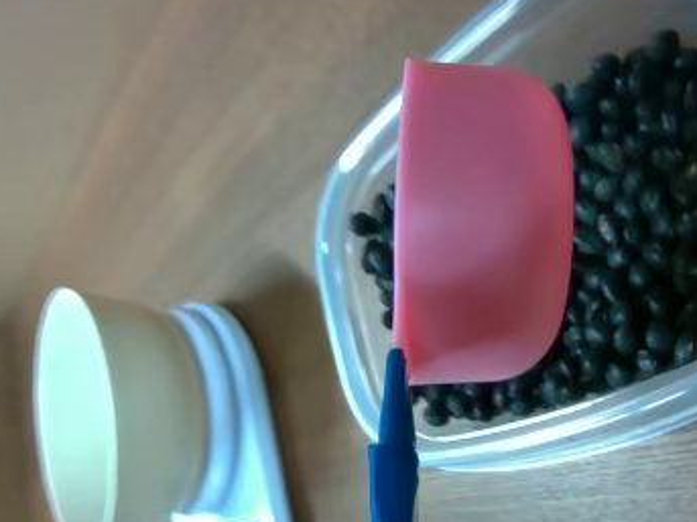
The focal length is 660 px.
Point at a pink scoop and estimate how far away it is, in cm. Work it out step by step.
Position in the image: (482, 169)
Edge pixels: (394, 221), (571, 228)
Span in the image = √((571 - 394)² + (228 - 221)²) = 177 px
Physical span ≈ 3.5 cm
Depth = focal length · physical span / span in the image = 660 · 3.5 / 177 = 13.1 cm
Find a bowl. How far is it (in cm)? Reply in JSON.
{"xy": [555, 21], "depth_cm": 17.4}
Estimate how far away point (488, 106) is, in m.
0.128
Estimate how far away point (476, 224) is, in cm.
12.5
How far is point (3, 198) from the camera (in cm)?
74.2
